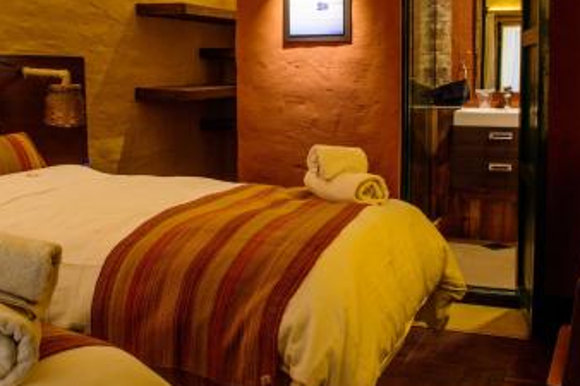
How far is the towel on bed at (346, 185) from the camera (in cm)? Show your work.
Endpoints: (304, 186), (387, 188)
Actual size ≈ 34.3 cm
Size in the image = √((387 − 304)² + (188 − 186)²) = 83 px
Focal length ≈ 740 px
Distance from the camera = focal length × actual size ÷ size in the image = 740 × 34.3 ÷ 83 = 305.8 cm
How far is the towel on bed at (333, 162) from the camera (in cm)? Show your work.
Endpoints: (306, 160), (369, 165)
Actual size ≈ 27.0 cm
Size in the image = √((369 − 306)² + (165 − 160)²) = 63 px
Distance from the camera = focal length × actual size ÷ size in the image = 740 × 27.0 ÷ 63 = 317.1 cm
